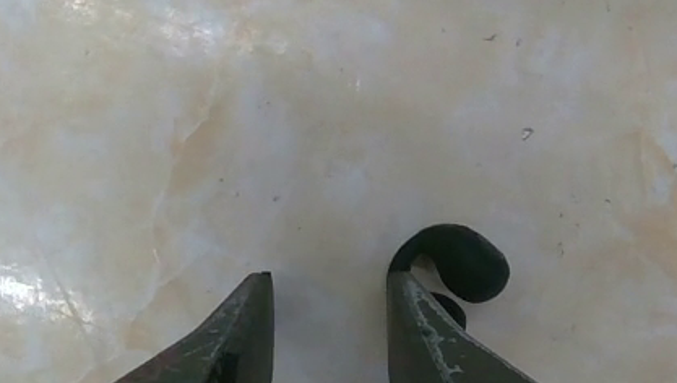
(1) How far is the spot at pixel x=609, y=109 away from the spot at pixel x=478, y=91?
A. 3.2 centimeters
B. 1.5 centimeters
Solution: A. 3.2 centimeters
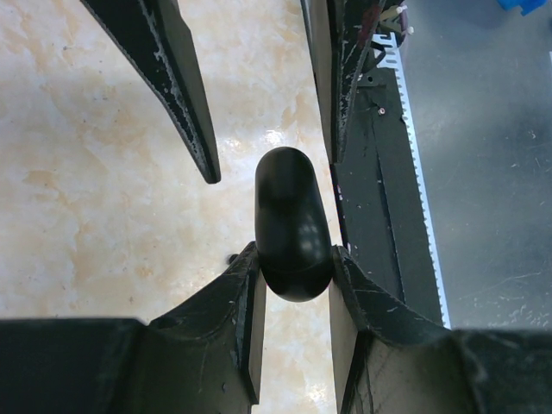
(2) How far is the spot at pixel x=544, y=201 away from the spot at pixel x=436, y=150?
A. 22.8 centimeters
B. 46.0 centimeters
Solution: A. 22.8 centimeters
